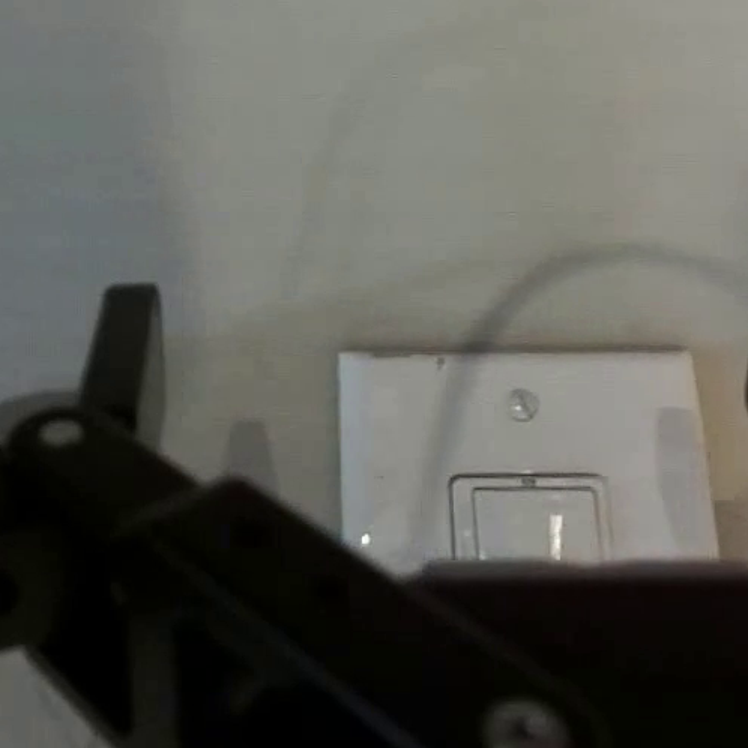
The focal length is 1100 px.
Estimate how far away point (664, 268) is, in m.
0.262
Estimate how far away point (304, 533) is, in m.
0.093
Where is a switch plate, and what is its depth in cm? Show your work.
Location: (520, 445)
Opposite edges: (340, 460), (705, 450)
Apparent size = √((705 − 340)² + (460 − 450)²) = 365 px
Real size ≈ 8.0 cm
Depth = focal length × real size ÷ apparent size = 1100 × 8.0 ÷ 365 = 24.1 cm
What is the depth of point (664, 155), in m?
0.270
